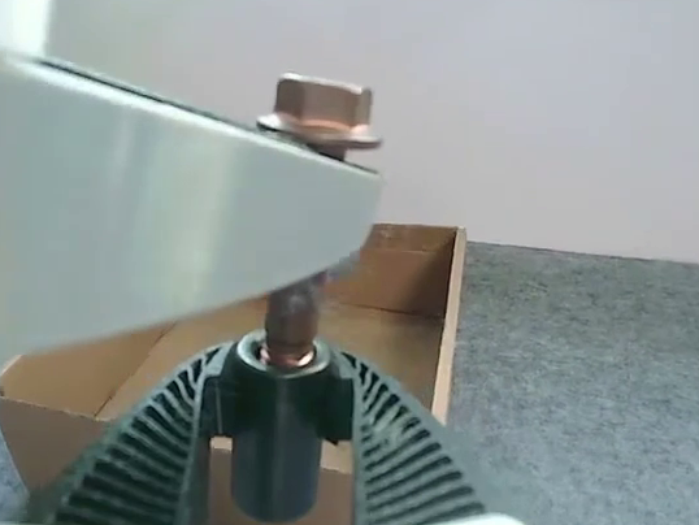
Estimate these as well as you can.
Say the depth of the sleeve @ [272, 458]. (in millimeters)
Answer: 113
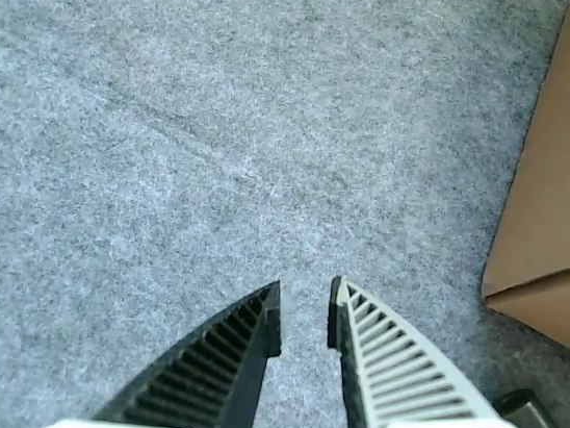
Say the depth of the point at [482, 240]. (in millimeters)
Answer: 191
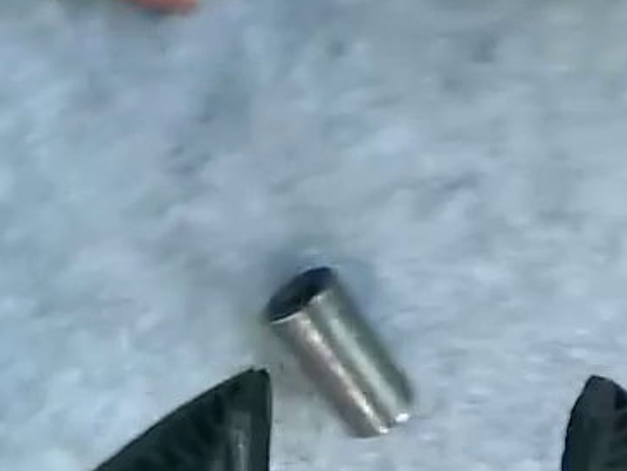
Say the depth of the small grey sleeve @ [339, 351]. (in millimeters)
Answer: 162
